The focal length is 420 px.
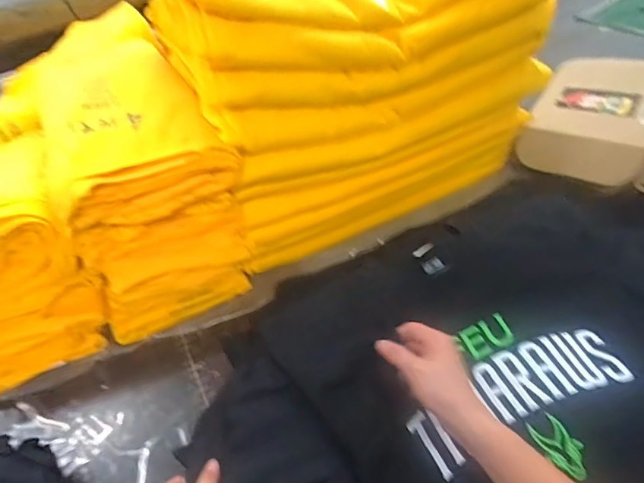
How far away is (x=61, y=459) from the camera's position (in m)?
0.543

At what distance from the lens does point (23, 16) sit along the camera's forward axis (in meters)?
1.550

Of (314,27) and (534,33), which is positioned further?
(534,33)

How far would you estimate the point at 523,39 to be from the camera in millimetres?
685

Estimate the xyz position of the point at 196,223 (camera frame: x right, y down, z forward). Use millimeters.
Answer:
(-177, -24, 585)

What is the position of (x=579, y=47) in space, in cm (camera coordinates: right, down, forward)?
(73.3, -55.5, 127.0)

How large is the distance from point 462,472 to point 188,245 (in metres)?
0.441

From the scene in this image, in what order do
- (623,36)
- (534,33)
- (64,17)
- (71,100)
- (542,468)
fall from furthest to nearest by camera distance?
1. (64,17)
2. (623,36)
3. (534,33)
4. (71,100)
5. (542,468)

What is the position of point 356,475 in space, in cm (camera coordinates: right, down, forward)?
(3.5, 24.7, 44.4)

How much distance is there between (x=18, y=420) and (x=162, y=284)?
0.915 feet

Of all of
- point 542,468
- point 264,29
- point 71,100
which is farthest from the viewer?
point 71,100

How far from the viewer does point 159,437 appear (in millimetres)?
557

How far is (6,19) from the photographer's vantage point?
1.523 m

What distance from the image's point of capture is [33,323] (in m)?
0.570

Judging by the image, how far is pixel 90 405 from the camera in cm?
59.0

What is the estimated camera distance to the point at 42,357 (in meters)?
0.594

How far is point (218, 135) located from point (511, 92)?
517 millimetres

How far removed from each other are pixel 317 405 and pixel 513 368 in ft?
0.787

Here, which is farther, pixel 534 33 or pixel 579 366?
pixel 534 33

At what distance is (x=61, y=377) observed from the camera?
0.606 meters

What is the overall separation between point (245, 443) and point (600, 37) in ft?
4.389

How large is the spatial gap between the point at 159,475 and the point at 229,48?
1.737 feet

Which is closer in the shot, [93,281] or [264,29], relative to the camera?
[264,29]
